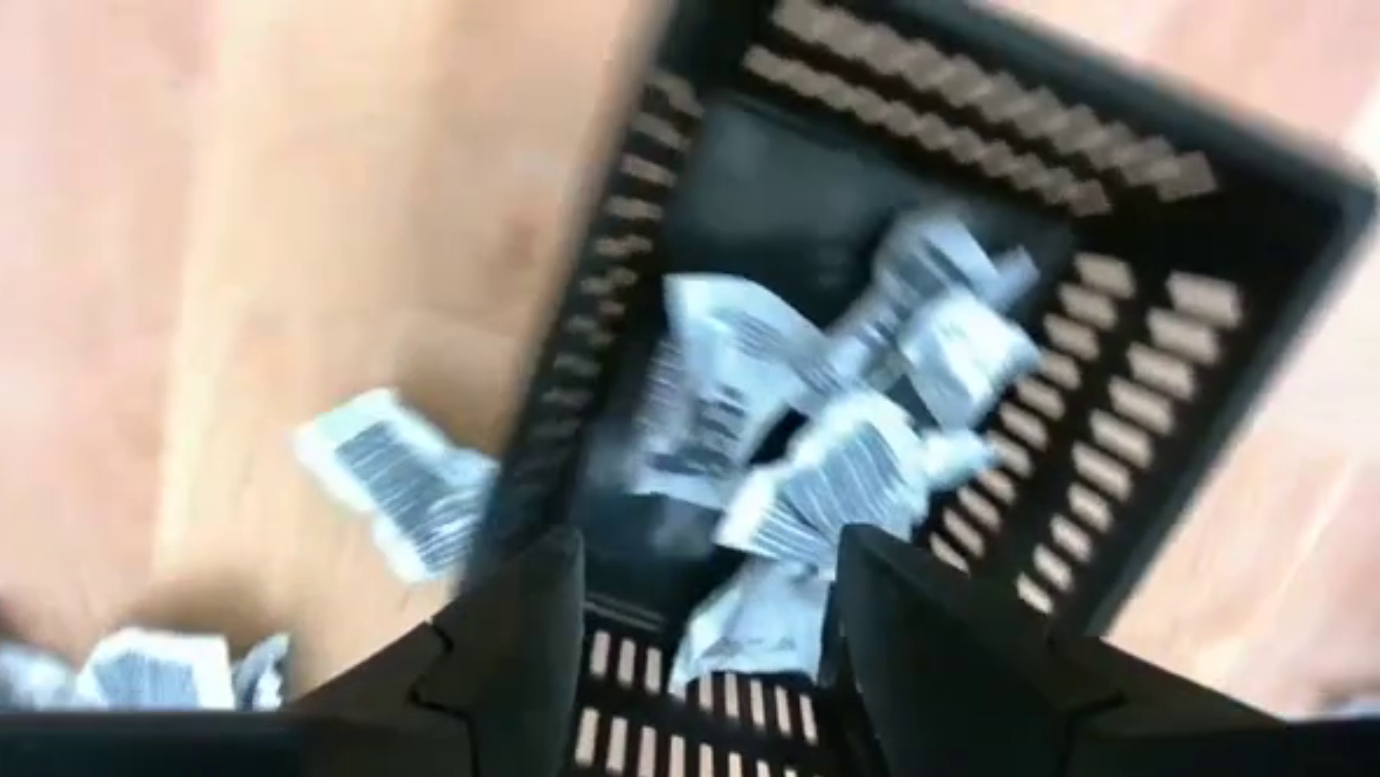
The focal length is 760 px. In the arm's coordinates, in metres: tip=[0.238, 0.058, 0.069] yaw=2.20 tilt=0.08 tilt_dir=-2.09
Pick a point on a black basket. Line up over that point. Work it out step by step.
Black basket: at (1194, 214)
Where the gripper would land: (691, 439)
Gap right in the image ≈ 0.090 m
Gap up in the image ≈ 0.047 m
Image right, in the arm's axes = (cos(yaw), sin(yaw)) = (cos(2.20), sin(2.20)) = (-0.589, 0.808)
Image up, in the arm's axes = (-sin(yaw), cos(yaw)) = (-0.808, -0.589)
Move = gap right * image right + gap up * image up = 0.090 * (-0.589, 0.808) + 0.047 * (-0.808, -0.589) = (-0.091, 0.045) m
Goal = tip + move = (0.238, 0.058) + (-0.091, 0.045) = (0.147, 0.103) m
Length of the move = sqrt((-0.091)^2 + 0.045^2) = 0.102 m
Lined up before the move (within 0.02 m)? 0.102 >= 0.02, so no
